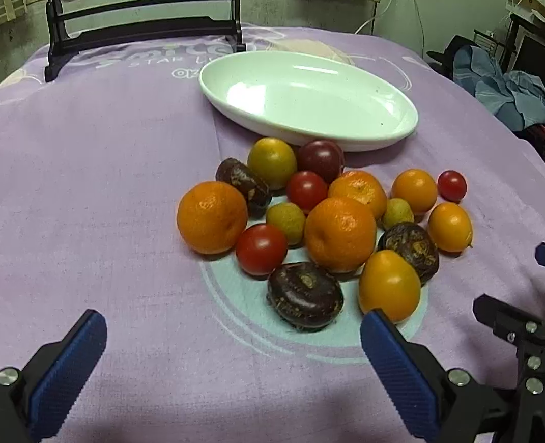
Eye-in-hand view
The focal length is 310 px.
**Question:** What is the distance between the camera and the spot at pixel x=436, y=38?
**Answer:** 114 centimetres

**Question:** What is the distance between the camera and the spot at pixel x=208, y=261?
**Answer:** 19 centimetres

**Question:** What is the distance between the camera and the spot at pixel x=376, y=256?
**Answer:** 17 centimetres

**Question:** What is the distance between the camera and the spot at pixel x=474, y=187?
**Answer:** 28 centimetres

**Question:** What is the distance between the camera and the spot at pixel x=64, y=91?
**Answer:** 34 centimetres

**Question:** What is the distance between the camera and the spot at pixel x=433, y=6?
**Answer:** 103 centimetres

